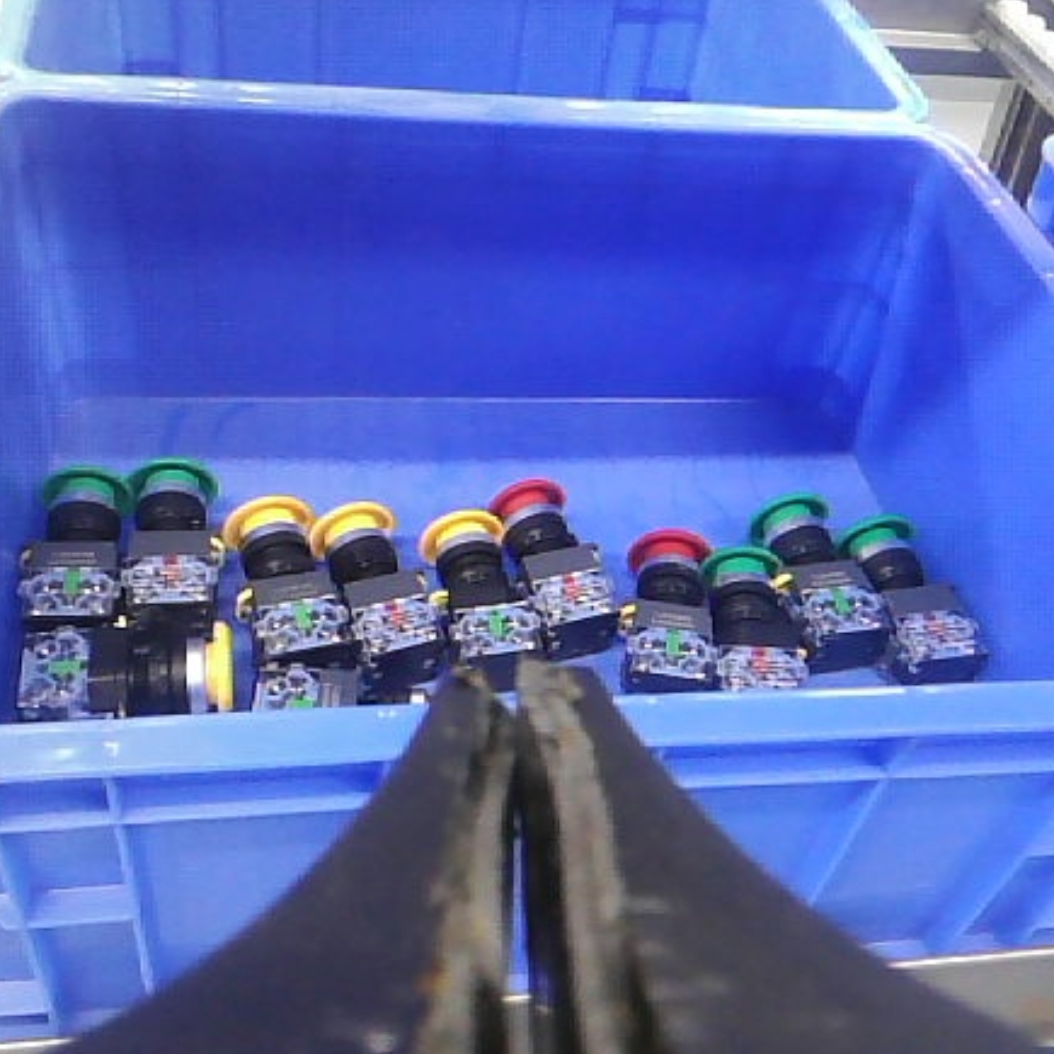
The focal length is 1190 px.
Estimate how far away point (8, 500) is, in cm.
45.9
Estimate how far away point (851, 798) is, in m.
0.336
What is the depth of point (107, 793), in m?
0.282
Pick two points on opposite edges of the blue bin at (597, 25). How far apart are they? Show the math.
Actual size ~ 42.6 cm
Edges: (7, 6), (872, 35)
Size in pixels = sqrt((872 - 7)**2 + (35 - 6)**2) = 865 px
